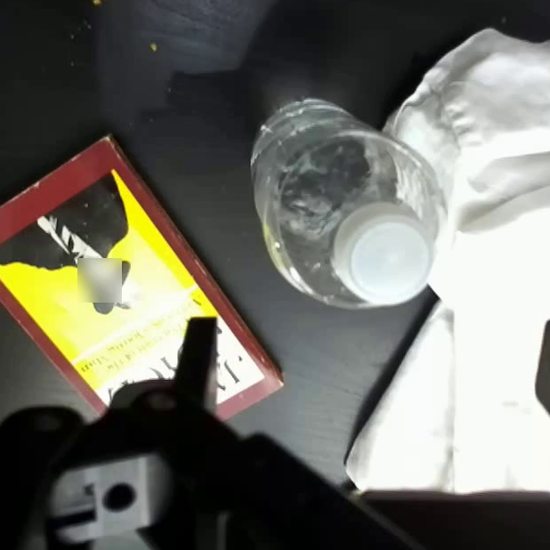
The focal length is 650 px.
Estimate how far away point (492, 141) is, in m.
0.319
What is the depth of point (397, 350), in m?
0.401
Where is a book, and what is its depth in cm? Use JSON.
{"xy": [80, 254], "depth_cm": 36.1}
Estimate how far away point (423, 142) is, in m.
0.328
